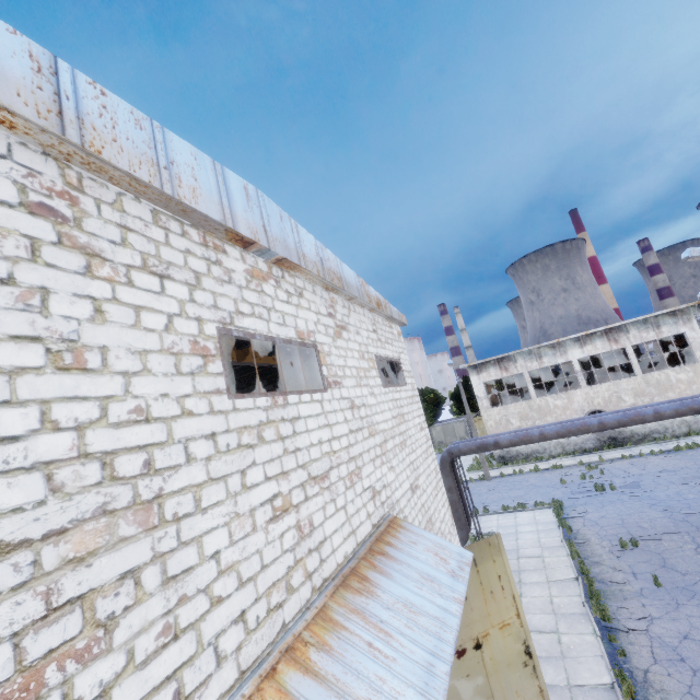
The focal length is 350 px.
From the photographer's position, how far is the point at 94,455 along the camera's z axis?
305cm

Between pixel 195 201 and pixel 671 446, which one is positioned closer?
pixel 195 201

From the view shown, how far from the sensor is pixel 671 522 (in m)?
15.5

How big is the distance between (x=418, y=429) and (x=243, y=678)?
9.76 metres

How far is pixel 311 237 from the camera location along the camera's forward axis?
26.7 feet

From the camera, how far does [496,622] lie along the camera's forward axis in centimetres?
798

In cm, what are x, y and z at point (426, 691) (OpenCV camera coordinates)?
(89, 400, 410)

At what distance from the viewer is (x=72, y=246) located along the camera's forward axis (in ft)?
11.2

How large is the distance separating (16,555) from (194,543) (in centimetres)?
151

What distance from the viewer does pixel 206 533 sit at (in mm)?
3799

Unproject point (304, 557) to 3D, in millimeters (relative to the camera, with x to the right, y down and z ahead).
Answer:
(-664, 3030, 5117)

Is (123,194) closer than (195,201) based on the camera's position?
Yes

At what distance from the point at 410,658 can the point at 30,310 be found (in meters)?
5.73

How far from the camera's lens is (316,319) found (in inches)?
308

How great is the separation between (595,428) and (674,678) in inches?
307

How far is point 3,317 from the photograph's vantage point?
2.76 m

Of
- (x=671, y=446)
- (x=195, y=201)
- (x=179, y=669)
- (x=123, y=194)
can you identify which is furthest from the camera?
(x=671, y=446)

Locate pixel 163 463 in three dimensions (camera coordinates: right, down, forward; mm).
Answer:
(-1917, 1164, 3598)

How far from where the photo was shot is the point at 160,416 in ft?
12.2

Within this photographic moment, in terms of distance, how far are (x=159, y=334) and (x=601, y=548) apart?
1883 cm

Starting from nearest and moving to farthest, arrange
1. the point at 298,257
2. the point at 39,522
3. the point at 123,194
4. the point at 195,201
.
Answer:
the point at 39,522 < the point at 123,194 < the point at 195,201 < the point at 298,257

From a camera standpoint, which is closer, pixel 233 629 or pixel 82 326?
pixel 82 326

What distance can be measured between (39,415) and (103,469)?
68 cm
